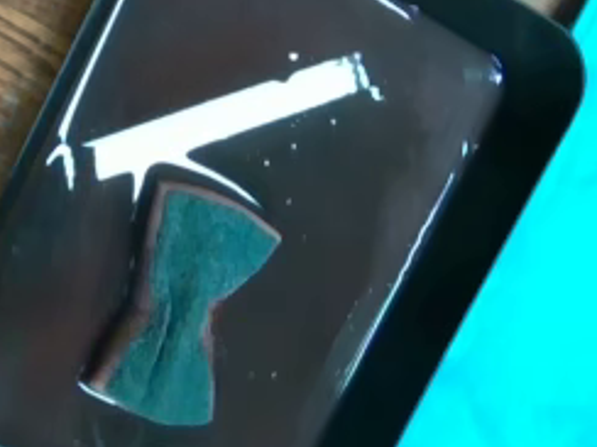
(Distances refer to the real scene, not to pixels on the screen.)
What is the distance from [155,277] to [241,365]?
64 mm

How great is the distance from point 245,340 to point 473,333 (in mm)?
107

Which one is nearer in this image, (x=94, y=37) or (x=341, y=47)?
(x=94, y=37)

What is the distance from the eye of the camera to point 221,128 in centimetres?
33.0

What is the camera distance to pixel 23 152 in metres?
0.29

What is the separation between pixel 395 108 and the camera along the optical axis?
35.5cm

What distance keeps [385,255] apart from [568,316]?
98 millimetres

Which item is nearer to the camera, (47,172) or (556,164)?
(47,172)

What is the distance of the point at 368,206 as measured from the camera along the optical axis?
35.7 centimetres

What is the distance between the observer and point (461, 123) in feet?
1.20

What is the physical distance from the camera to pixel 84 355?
32.3 cm

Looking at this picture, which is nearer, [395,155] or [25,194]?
[25,194]

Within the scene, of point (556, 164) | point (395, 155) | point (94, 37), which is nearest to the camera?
point (94, 37)

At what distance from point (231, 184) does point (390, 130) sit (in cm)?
7.3

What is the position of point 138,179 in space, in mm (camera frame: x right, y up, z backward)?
(-66, 18, -321)

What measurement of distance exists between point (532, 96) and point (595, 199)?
6.9 cm

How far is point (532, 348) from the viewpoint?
0.40 m

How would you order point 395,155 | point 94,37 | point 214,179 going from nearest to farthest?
1. point 94,37
2. point 214,179
3. point 395,155

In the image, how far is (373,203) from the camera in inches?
14.09

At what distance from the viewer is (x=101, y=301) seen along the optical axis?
0.32m

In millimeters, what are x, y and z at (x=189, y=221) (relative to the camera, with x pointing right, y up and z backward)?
(-42, 1, -304)

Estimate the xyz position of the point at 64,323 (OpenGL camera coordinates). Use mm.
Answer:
(-97, -42, -319)

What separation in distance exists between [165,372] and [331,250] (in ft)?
0.30
